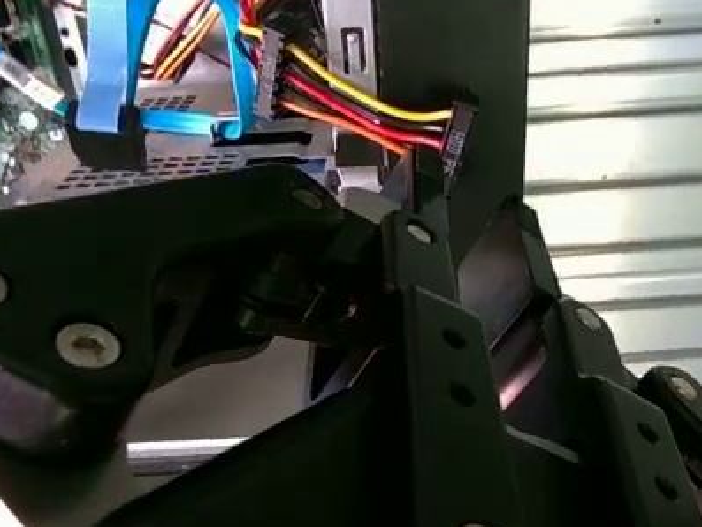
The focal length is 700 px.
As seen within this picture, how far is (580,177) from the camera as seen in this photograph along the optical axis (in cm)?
36.6

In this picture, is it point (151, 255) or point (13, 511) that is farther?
point (151, 255)

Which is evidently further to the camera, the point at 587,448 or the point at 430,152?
the point at 430,152

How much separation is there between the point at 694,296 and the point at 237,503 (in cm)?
39.5

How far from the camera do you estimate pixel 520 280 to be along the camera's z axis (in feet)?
0.43

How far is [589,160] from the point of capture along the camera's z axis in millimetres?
361

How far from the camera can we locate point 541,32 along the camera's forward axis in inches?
12.94

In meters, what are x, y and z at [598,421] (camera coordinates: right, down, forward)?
(0.033, 0.021, 0.092)

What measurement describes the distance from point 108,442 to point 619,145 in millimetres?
337

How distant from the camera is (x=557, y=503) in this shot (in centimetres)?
8.3

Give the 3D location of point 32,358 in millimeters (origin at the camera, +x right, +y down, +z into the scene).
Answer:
(-30, 9, 68)

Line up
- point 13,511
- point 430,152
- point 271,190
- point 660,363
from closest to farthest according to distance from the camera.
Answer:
point 13,511 < point 271,190 < point 430,152 < point 660,363

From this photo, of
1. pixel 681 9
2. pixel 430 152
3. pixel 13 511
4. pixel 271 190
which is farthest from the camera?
pixel 681 9

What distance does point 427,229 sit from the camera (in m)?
0.12

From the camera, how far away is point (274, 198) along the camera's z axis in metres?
0.11

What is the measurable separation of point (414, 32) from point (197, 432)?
0.518 ft

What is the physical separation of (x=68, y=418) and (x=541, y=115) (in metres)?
0.32

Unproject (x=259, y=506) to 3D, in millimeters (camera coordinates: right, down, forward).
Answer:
(-9, 23, 68)

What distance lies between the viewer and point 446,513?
0.217ft

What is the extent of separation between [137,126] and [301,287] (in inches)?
2.39

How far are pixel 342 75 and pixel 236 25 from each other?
61 millimetres

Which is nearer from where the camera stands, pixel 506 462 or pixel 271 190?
pixel 506 462

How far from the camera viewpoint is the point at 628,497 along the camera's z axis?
7.8 cm
